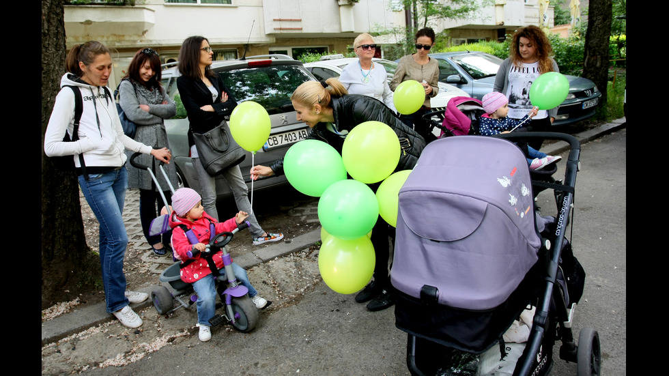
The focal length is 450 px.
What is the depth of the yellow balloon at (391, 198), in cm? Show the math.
Edge pixels: (408, 169), (392, 226)
Physical span ≈ 35.8 cm
Span in the image = sqrt((408 - 392)^2 + (226 - 169)^2) = 59 px
Distance = focal length * physical span / span in the image = 450 * 35.8 / 59 = 273.1 cm
